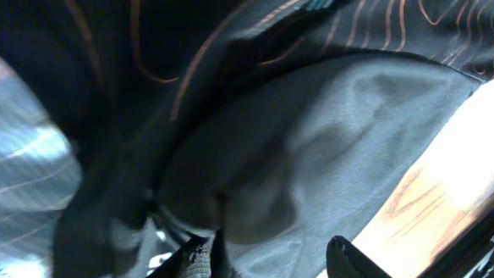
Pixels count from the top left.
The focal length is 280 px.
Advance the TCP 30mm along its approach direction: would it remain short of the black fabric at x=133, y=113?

no

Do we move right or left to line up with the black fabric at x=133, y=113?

For the black fabric at x=133, y=113, it's left.

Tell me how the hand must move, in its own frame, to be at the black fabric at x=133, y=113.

It's 43mm to the left, 45mm up and 13mm forward.

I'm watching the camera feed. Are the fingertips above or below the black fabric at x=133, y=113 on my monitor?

In the image, the fingertips are below the black fabric at x=133, y=113.

